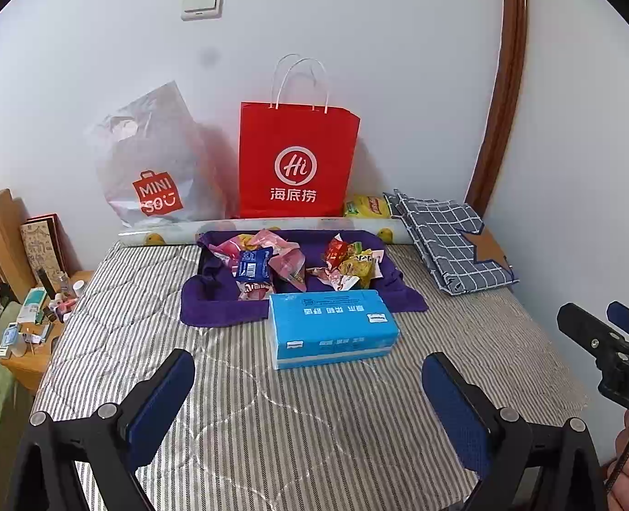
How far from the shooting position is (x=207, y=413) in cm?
26.3

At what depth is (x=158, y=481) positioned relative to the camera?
18.0cm

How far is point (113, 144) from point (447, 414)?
0.581m

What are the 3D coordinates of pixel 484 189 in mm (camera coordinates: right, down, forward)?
(528, -214, 743)

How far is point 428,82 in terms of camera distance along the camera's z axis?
1.911ft

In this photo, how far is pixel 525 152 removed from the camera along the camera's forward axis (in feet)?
1.890

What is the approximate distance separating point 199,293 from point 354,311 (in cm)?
22.1

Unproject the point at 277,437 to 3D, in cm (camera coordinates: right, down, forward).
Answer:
(-3.9, 19.4, 25.3)

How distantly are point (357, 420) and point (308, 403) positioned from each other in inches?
2.45

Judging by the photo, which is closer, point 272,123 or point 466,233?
point 272,123

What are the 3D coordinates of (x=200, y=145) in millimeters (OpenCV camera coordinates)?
(-224, -222, 495)

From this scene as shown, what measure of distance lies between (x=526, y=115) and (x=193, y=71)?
2.791 feet

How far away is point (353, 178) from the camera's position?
28.09 inches

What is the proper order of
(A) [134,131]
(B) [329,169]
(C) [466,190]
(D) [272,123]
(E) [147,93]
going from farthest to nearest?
(C) [466,190] → (B) [329,169] → (D) [272,123] → (A) [134,131] → (E) [147,93]

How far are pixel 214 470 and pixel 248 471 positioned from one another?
0.117ft

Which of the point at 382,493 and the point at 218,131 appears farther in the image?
the point at 218,131

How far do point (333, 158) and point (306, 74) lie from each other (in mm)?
217

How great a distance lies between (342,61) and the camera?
531mm

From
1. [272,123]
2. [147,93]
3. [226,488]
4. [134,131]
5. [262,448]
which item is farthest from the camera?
[272,123]

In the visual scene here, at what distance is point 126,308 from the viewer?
1.221 ft

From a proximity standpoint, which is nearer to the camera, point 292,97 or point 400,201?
point 292,97

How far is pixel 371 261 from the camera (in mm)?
467

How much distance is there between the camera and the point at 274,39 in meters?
0.476
